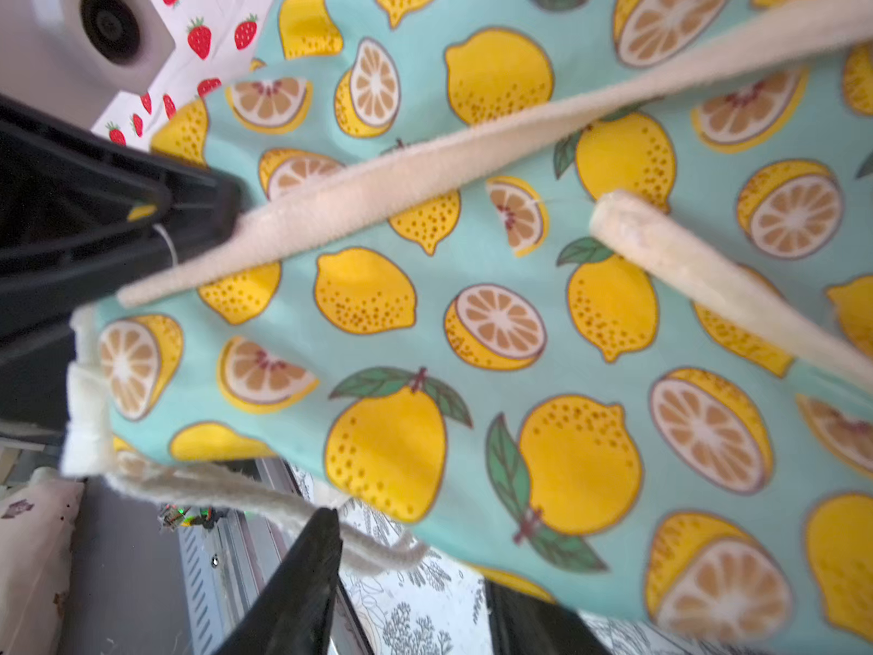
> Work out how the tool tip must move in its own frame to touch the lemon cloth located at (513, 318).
Right 2.3 centimeters, up 5.2 centimeters, forward 1.2 centimeters
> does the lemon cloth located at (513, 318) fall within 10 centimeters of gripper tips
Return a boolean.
True
